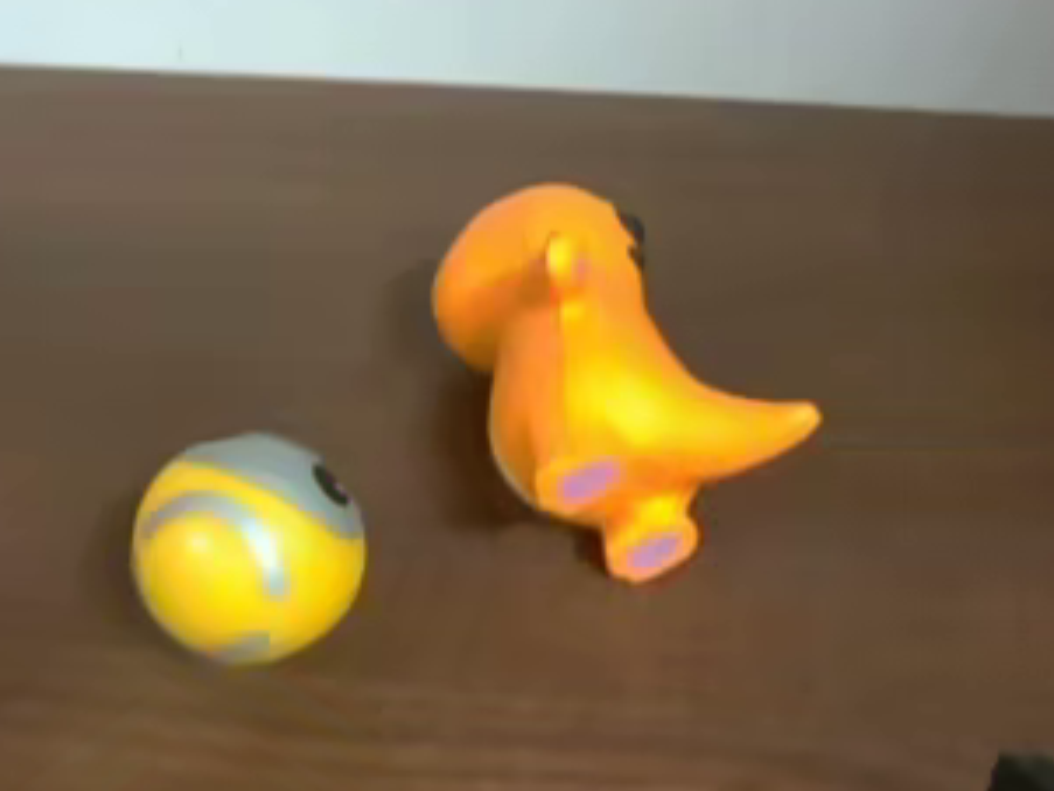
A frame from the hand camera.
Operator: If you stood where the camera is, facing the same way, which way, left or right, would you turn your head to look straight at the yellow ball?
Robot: Left.
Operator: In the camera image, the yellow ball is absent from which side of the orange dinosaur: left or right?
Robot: Right.
